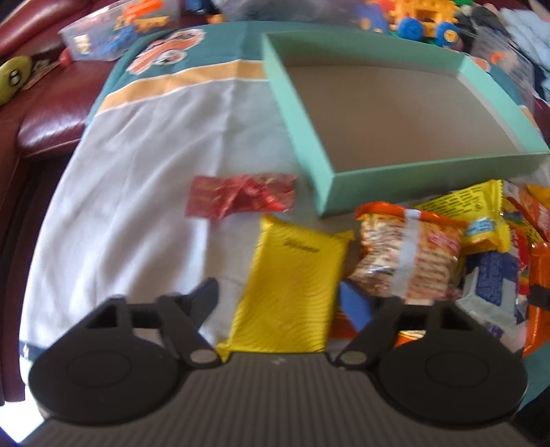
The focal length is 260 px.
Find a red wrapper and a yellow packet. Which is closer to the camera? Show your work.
Red wrapper: at (240, 195), depth ~ 18.0 cm
Yellow packet: at (292, 285), depth ~ 15.4 cm
Compare the depths: 15.4 < 18.0
Closer: yellow packet
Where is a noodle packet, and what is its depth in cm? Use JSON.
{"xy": [409, 254], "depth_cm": 14.0}
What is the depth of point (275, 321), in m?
0.145
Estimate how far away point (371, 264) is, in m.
0.148
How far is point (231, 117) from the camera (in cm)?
25.7
